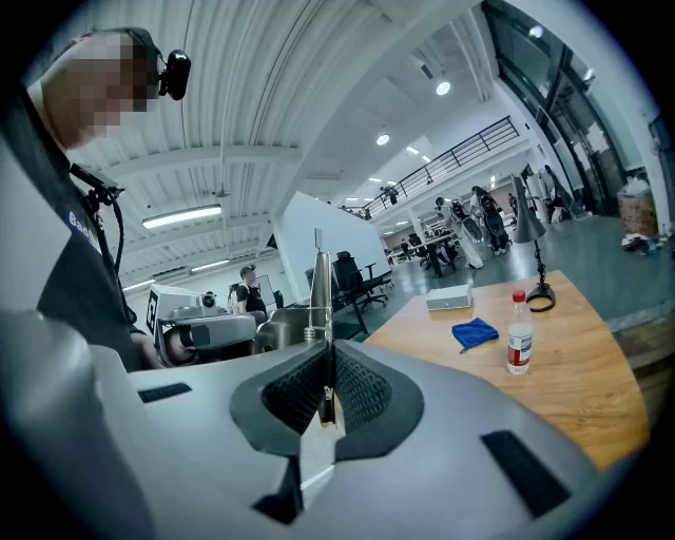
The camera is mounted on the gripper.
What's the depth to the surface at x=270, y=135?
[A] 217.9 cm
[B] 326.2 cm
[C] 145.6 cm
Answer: [C] 145.6 cm
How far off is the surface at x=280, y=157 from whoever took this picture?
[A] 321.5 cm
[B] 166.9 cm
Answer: [B] 166.9 cm
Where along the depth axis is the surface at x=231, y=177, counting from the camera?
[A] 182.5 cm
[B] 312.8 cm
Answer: [A] 182.5 cm
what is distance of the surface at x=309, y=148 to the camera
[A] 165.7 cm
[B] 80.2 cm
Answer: [A] 165.7 cm
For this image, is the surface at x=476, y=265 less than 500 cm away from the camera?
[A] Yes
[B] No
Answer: [A] Yes
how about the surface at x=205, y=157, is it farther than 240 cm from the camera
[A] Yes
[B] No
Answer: [B] No
